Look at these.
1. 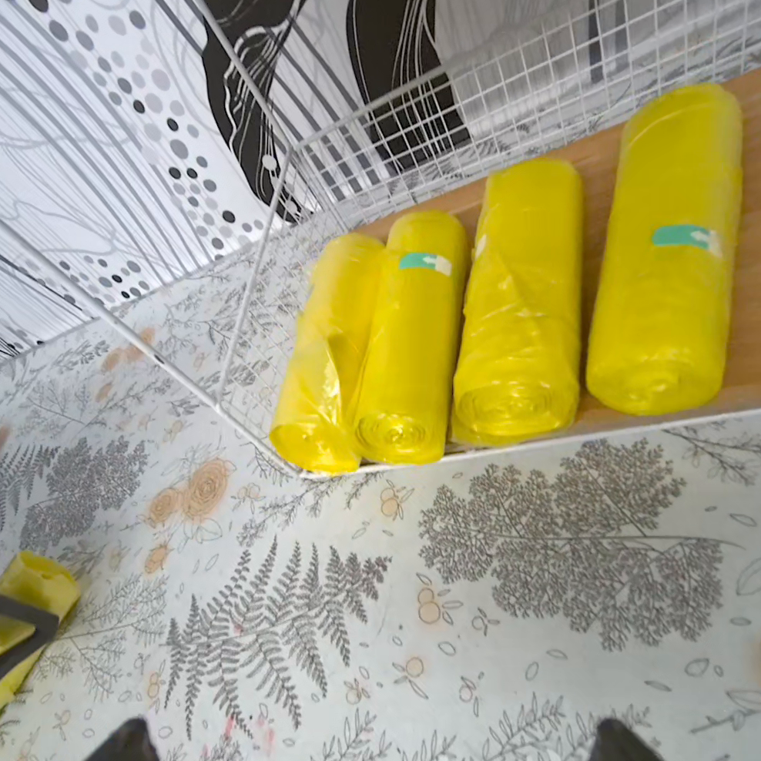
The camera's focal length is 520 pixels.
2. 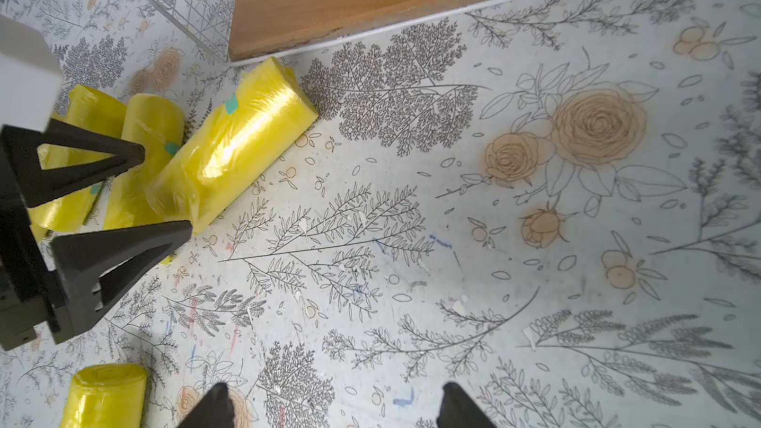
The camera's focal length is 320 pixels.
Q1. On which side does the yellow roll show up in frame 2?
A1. left

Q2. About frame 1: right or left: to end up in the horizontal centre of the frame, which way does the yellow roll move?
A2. left

